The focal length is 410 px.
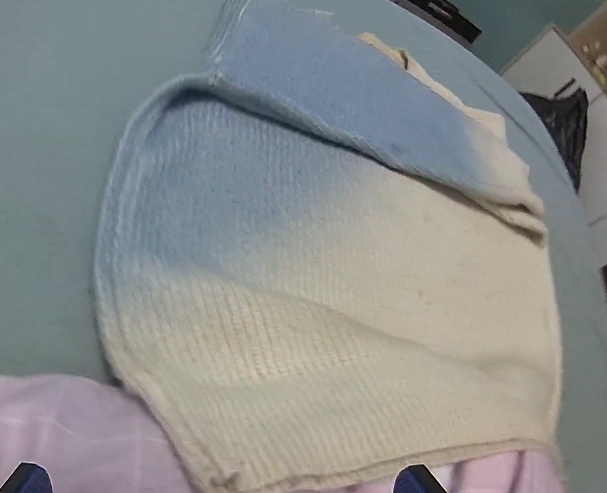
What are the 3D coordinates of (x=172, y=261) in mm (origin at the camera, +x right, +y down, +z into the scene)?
(-87, 8, 266)

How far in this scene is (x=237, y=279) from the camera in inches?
11.23

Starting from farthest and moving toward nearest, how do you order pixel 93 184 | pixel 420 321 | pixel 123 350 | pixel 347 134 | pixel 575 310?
pixel 575 310, pixel 347 134, pixel 420 321, pixel 93 184, pixel 123 350

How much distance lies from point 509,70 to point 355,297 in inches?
85.48

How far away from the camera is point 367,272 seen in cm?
35.6

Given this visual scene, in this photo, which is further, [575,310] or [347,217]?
[575,310]

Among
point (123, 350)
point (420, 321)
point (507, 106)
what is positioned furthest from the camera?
point (507, 106)

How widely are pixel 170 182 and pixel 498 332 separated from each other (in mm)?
361

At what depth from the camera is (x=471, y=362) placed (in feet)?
1.214

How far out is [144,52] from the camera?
374mm

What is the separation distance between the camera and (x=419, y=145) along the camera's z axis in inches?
19.98

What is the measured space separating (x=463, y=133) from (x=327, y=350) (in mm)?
480

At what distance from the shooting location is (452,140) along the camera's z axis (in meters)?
0.572

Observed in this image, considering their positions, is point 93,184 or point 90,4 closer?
point 93,184

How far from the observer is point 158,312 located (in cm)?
23.9

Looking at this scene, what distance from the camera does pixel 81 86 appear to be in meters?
0.320

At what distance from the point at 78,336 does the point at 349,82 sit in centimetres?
43.8

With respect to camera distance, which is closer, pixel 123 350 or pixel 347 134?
pixel 123 350

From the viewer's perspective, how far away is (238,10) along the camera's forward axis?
19.44 inches

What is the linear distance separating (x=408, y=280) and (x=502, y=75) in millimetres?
2121

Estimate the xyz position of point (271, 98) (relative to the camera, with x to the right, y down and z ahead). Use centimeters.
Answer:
(-2.7, -15.2, 40.4)

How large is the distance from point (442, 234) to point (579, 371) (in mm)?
339

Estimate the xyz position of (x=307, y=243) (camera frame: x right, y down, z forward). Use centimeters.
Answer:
(0.4, -0.2, 33.8)
